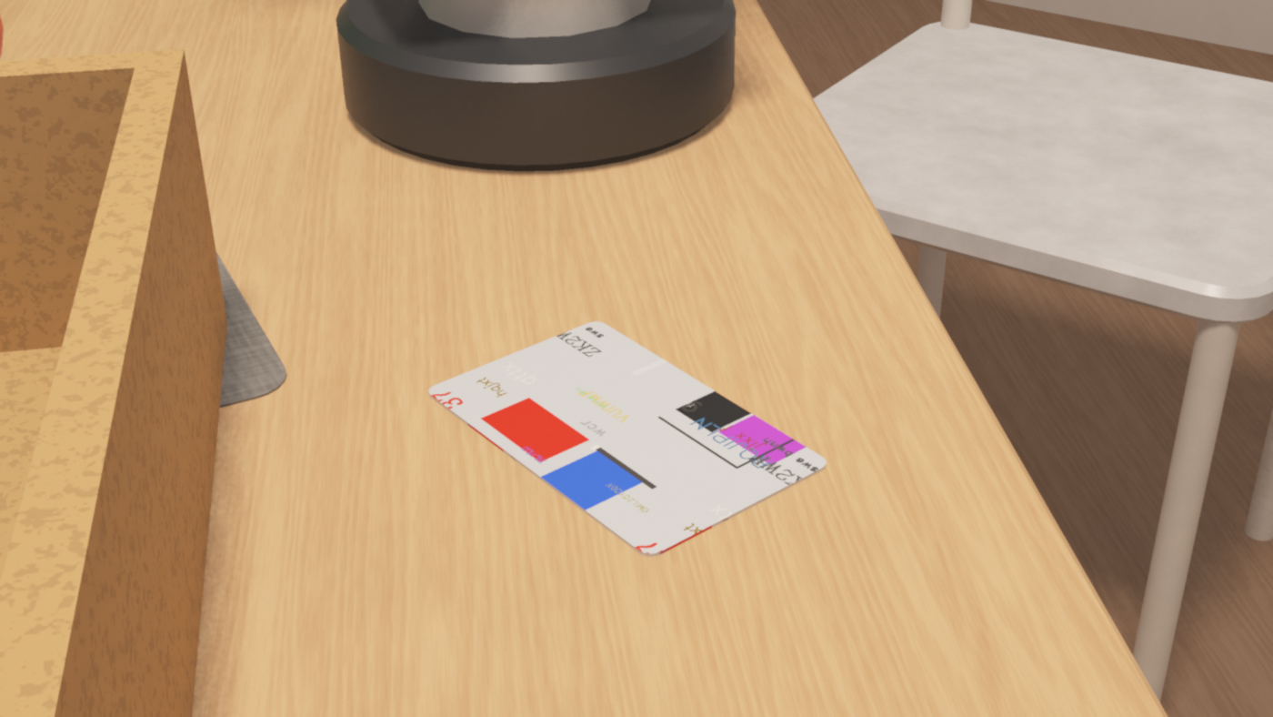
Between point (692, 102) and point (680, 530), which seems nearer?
point (680, 530)

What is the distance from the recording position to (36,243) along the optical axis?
39.2cm

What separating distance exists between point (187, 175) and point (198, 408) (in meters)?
0.057

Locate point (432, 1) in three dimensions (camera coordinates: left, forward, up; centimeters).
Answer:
(6.6, 51.9, 11.5)

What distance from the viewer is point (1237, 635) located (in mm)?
1501

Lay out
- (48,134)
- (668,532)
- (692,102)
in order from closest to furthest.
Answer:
(668,532), (48,134), (692,102)

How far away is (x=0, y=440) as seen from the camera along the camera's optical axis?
0.371 meters

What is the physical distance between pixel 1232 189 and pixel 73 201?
41.60 inches

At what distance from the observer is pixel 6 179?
1.257 ft

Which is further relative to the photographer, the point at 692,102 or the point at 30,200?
the point at 692,102

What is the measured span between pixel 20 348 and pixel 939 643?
0.786 ft

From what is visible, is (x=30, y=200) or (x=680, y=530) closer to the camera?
(x=680, y=530)

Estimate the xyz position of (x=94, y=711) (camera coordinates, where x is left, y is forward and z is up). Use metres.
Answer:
(0.072, 0.214, -0.047)

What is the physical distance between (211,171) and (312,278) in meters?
0.084

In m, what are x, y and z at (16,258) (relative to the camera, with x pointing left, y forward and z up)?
(0.151, 0.394, 0.024)

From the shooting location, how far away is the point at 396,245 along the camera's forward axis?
46.3cm

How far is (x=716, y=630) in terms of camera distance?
31.9cm

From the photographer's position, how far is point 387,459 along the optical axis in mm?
370

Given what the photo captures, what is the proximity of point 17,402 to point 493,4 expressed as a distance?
199 millimetres

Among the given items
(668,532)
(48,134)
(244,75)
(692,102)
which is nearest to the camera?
(668,532)

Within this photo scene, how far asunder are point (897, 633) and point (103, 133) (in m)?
0.217

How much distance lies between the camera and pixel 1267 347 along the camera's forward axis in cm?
194.8

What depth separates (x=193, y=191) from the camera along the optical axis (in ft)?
1.235
